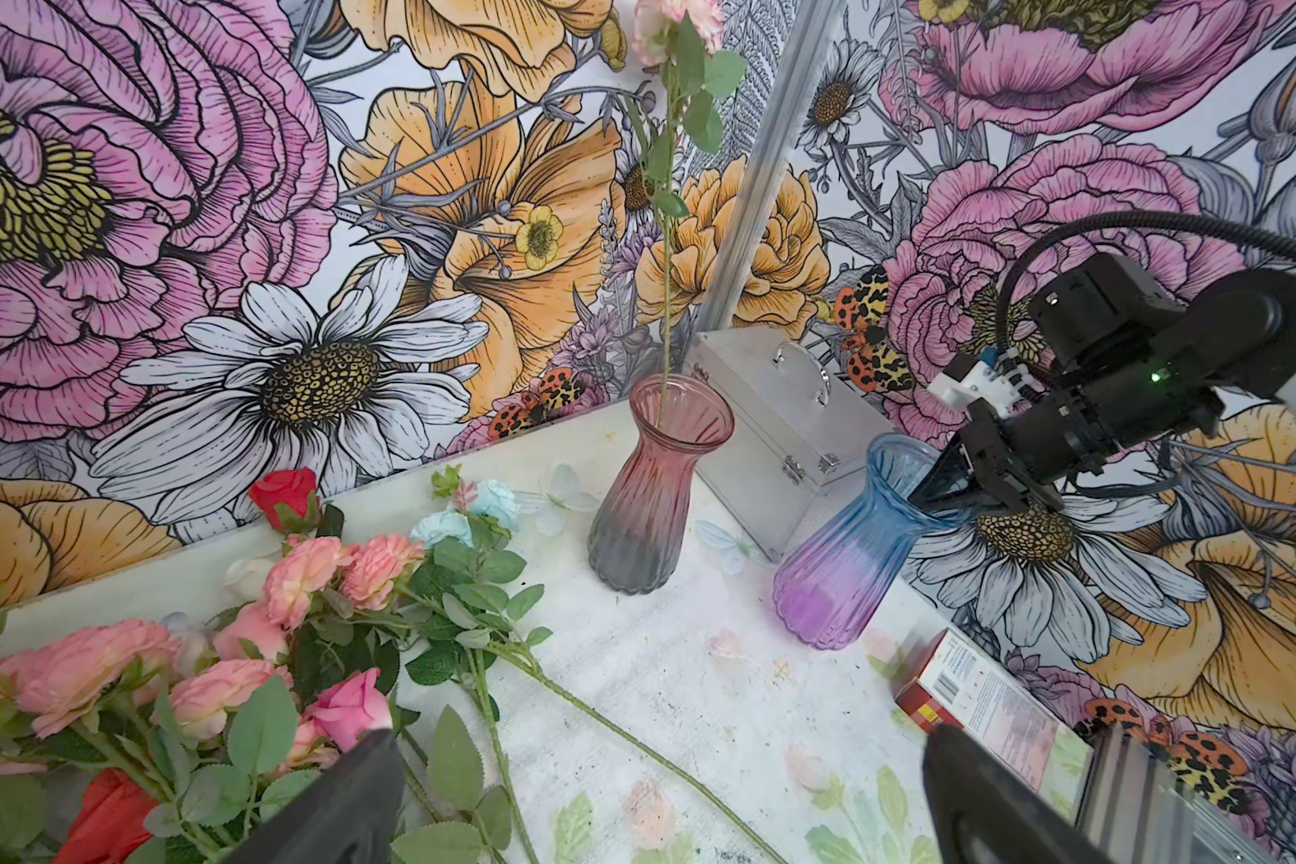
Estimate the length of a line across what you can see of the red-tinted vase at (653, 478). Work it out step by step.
Physical span ≈ 22.7 cm
Edges: (609, 586), (695, 380)
Span in pixels = sqrt((695 - 609)^2 + (586 - 380)^2) = 223 px
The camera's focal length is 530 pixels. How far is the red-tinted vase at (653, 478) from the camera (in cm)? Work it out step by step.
Depth = focal length * physical span / span in pixels = 530 * 22.7 / 223 = 54.0 cm
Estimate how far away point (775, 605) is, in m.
0.628
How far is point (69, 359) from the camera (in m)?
0.373
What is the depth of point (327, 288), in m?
0.464
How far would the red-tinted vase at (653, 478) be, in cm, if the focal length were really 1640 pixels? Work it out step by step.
Depth = focal length * physical span / span in pixels = 1640 * 22.7 / 223 = 166.9 cm
